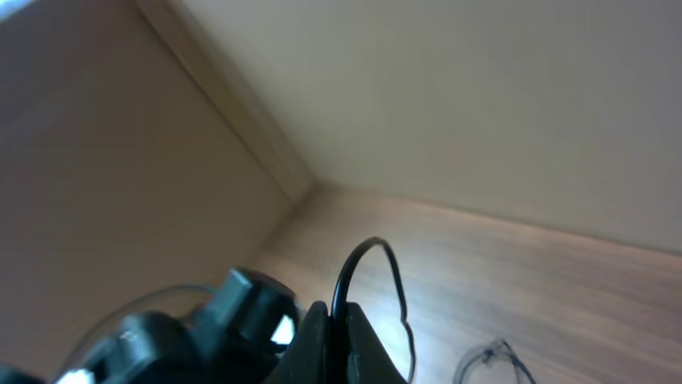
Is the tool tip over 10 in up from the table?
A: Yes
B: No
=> A
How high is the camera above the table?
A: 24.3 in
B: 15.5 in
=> A
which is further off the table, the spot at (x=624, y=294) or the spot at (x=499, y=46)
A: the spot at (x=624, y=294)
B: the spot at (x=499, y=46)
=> B
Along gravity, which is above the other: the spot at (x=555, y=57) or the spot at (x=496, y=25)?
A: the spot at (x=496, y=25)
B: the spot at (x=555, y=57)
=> A
